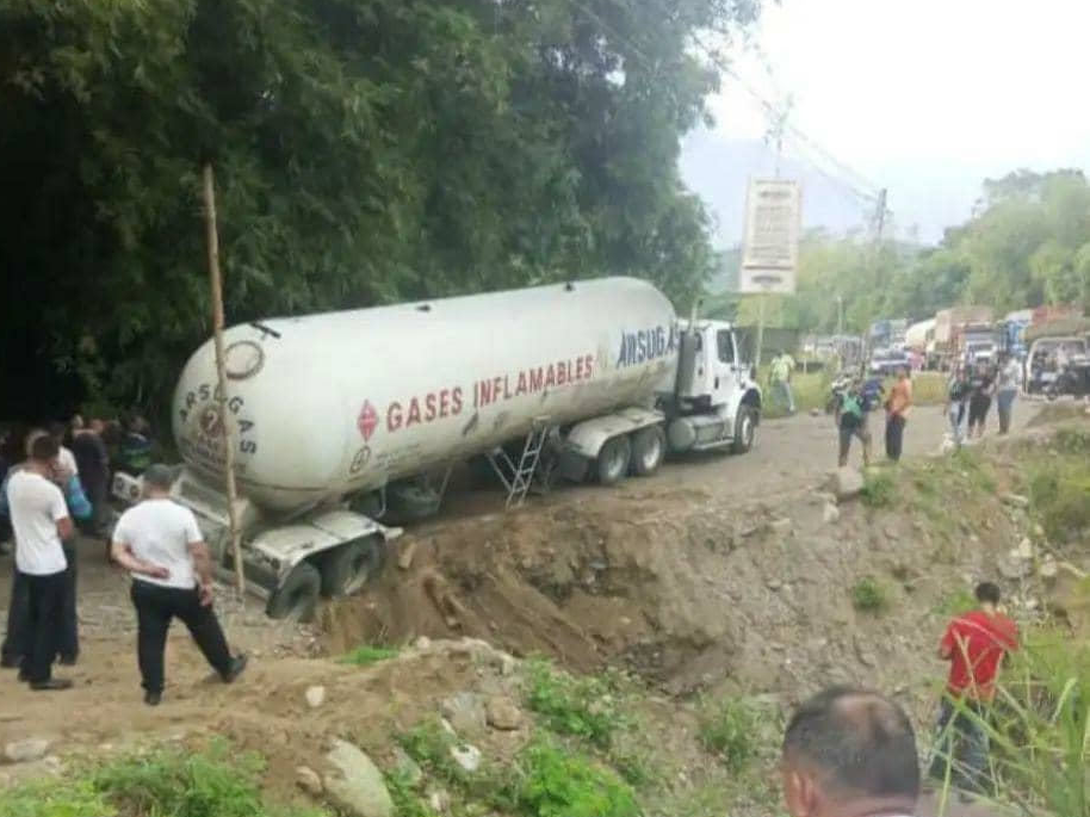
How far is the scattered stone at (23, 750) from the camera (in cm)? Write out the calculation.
Endpoints: (2, 754), (50, 746)
Physical size ≈ 26.9 cm
Size in the image = sqrt((50 - 2)^2 + (754 - 746)^2) = 49 px
Focal length ≈ 1300 px
Depth = focal length * physical size / size in the image = 1300 * 26.9 / 49 = 713.7 cm
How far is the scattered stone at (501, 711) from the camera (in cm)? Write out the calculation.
Endpoints: (485, 713), (522, 713)
Physical size ≈ 25.3 cm
Size in the image = 522 - 485 = 37 px
Depth = focal length * physical size / size in the image = 1300 * 25.3 / 37 = 888.9 cm
